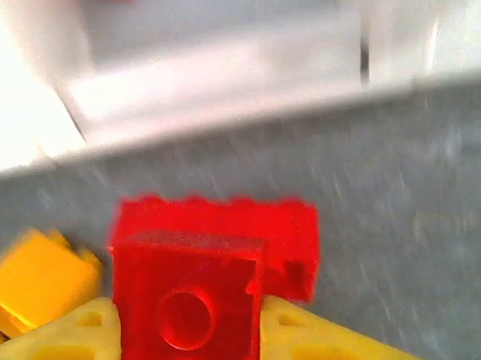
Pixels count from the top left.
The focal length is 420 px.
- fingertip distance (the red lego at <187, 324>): 1 cm
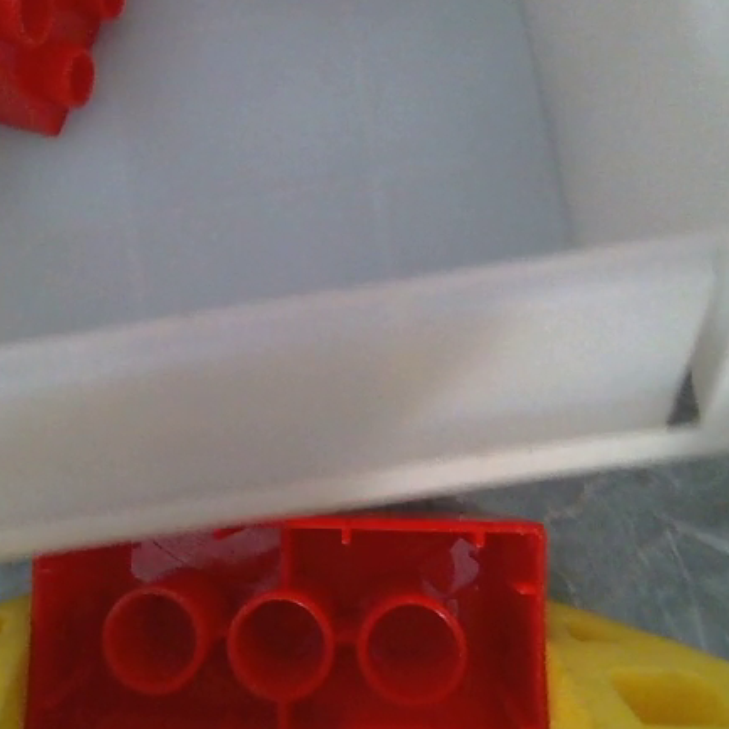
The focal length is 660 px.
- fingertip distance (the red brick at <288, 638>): 1 cm
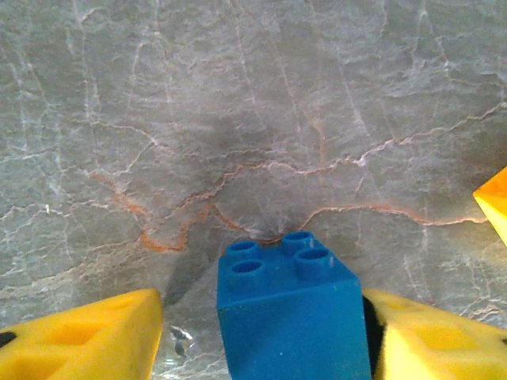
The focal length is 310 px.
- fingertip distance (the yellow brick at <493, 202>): 8 cm
